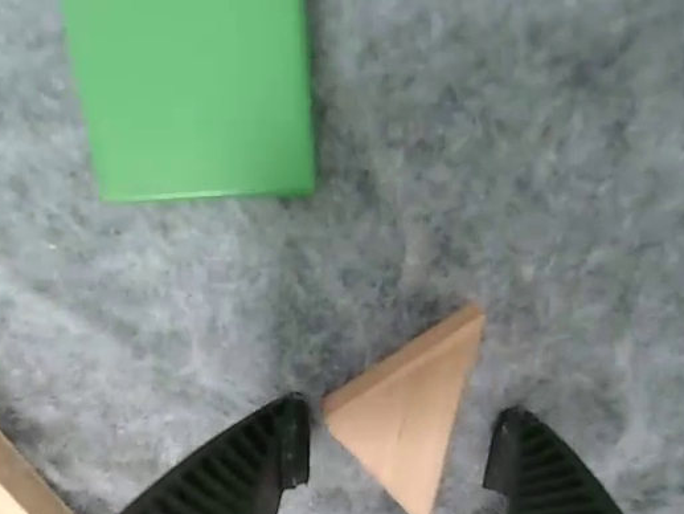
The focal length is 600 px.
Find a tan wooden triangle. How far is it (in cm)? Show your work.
Location: (408, 396)
Edge pixels: (343, 386), (454, 418)
Span in the image = √((454 - 343)² + (418 - 386)²) = 116 px
True span ≈ 2.2 cm
Depth = focal length · true span / span in the image = 600 · 2.2 / 116 = 11.4 cm
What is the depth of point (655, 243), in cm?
10.5
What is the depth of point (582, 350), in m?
0.11
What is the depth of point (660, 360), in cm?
11.3
